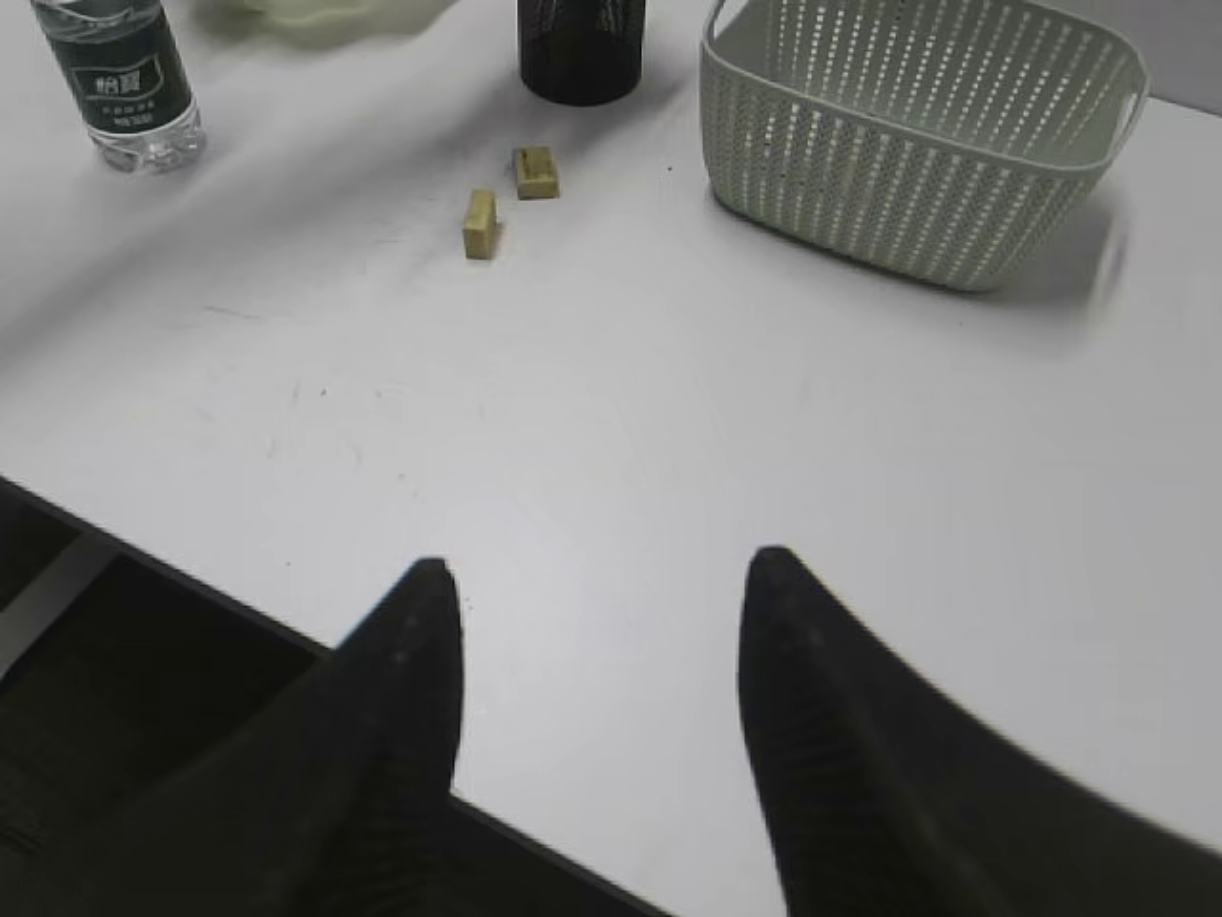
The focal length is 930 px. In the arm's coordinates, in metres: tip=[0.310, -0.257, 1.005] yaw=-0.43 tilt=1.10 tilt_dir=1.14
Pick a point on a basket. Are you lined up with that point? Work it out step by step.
Basket: at (919, 138)
Spot straight below the gripper: below the image
Gap right in the image ≈ 0.147 m
Gap up in the image ≈ 0.302 m
Image right, in the arm's axes = (cos(yaw), sin(yaw)) = (cos(-0.43), sin(-0.43)) = (0.909, -0.417)
Image up, in the arm's axes = (-sin(yaw), cos(yaw)) = (0.417, 0.909)
Move = gap right * image right + gap up * image up = 0.147 * (0.909, -0.417) + 0.302 * (0.417, 0.909) = (0.260, 0.213) m
Goal = tip + move = (0.310, -0.257) + (0.260, 0.213) = (0.570, -0.044) m
Length of the move = sqrt(0.260^2 + 0.213^2) = 0.336 m
Lined up (within 0.02 m)? 0.336 >= 0.02, so no
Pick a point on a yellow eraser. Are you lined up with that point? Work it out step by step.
Yellow eraser: at (531, 161)
Spot straight below the gripper: below the image
Gap right in the image ≈ -0.033 m
Gap up in the image ≈ 0.386 m
Image right, in the arm's axes = (cos(yaw), sin(yaw)) = (cos(-0.43), sin(-0.43)) = (0.909, -0.417)
Image up, in the arm's axes = (-sin(yaw), cos(yaw)) = (0.417, 0.909)
Move = gap right * image right + gap up * image up = -0.033 * (0.909, -0.417) + 0.386 * (0.417, 0.909) = (0.131, 0.365) m
Goal = tip + move = (0.310, -0.257) + (0.131, 0.365) = (0.441, 0.108) m
Length of the move = sqrt(0.131^2 + 0.365^2) = 0.388 m
Lined up (within 0.02 m)? 0.388 >= 0.02, so no
